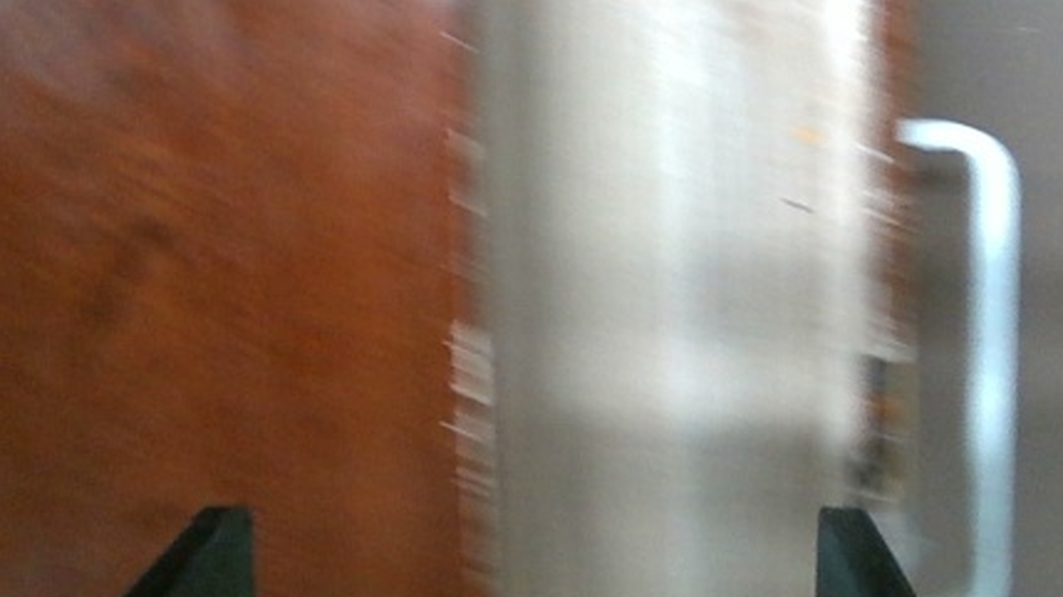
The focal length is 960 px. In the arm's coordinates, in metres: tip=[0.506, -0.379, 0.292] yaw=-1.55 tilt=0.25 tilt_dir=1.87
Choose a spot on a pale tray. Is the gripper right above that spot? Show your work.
Pale tray: pixel (665, 303)
Going straight down, the gripper lands at: (680, 282)
Error right in the image ~ -0.005 m
Error up in the image ~ -0.008 m
Image right, in the arm's axes = (cos(yaw), sin(yaw)) = (cos(-1.55), sin(-1.55)) = (0.021, -1.000)
Image up, in the arm's axes = (-sin(yaw), cos(yaw)) = (1.000, 0.021)
Move = error right * image right + error up * image up = -0.005 * (0.021, -1.000) + (-0.008) * (1.000, 0.021) = (-0.008, 0.005) m
Target = tip + move = (0.506, -0.379) + (-0.008, 0.005) = (0.498, -0.374) m
Length of the move = sqrt((-0.008)**2 + 0.005**2) = 0.009 m
Lined up (within 0.02 m)? 0.009 < 0.02, so yes
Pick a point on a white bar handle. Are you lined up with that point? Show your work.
White bar handle: pixel (987, 355)
Going straight down, the gripper lands at: (680, 282)
Error right in the image ~ 0.118 m
Error up in the image ~ -0.067 m
Image right, in the arm's axes = (cos(yaw), sin(yaw)) = (cos(-1.55), sin(-1.55)) = (0.021, -1.000)
Image up, in the arm's axes = (-sin(yaw), cos(yaw)) = (1.000, 0.021)
Move = error right * image right + error up * image up = 0.118 * (0.021, -1.000) + (-0.067) * (1.000, 0.021) = (-0.065, -0.119) m
Target = tip + move = (0.506, -0.379) + (-0.065, -0.119) = (0.441, -0.498) m
Length of the move = sqrt((-0.065)**2 + (-0.119)**2) = 0.136 m
Lined up (within 0.02 m)? 0.136 >= 0.02, so no
